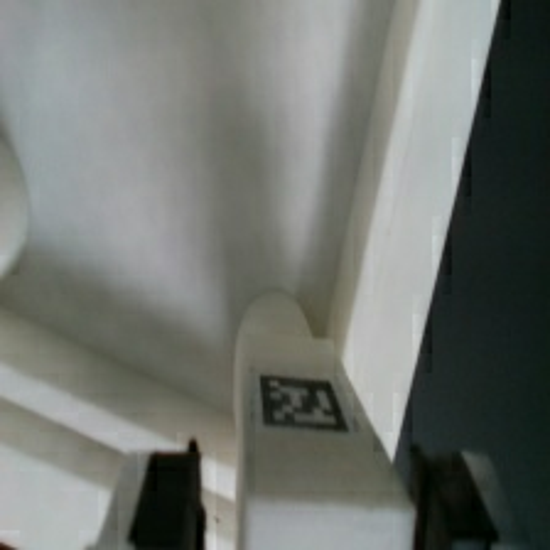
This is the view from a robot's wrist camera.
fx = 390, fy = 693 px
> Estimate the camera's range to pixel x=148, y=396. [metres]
0.149 m
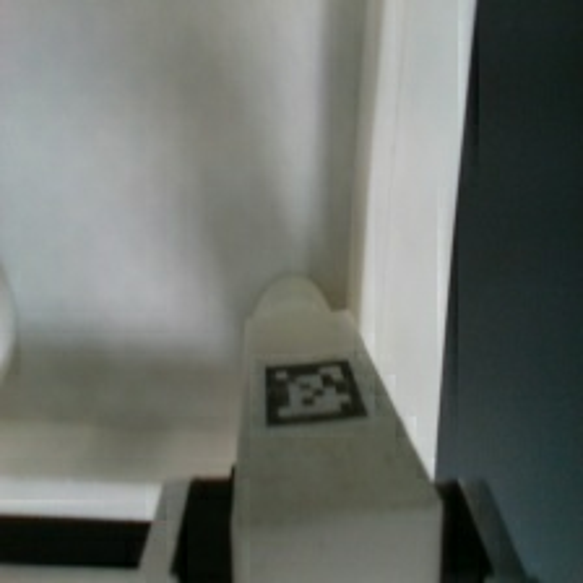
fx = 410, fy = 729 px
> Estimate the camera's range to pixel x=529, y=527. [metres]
0.170 m
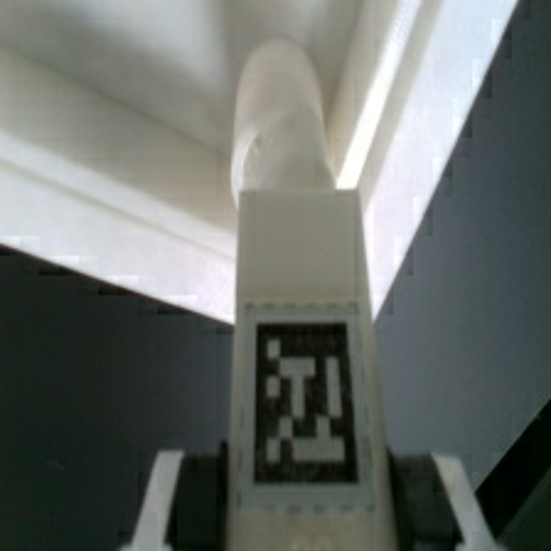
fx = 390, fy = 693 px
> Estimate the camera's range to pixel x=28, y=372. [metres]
0.214 m
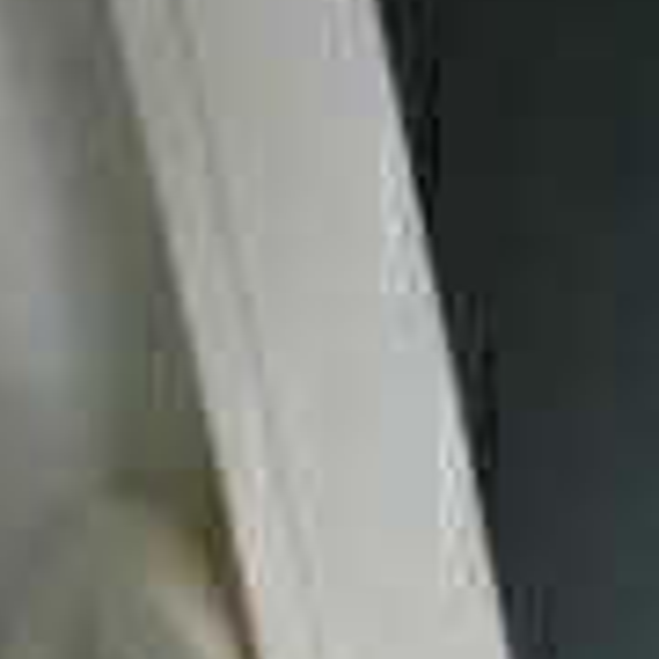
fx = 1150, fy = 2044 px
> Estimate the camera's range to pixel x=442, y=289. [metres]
0.163 m
